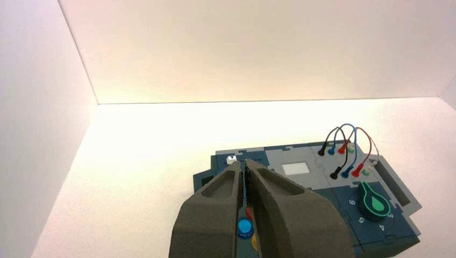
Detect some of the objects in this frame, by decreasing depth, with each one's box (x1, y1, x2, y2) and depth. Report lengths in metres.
- gray electronic task board: [194, 142, 422, 258]; 0.457 m
- green dial knob: [359, 182, 390, 221]; 0.377 m
- blue push button: [238, 218, 254, 239]; 0.373 m

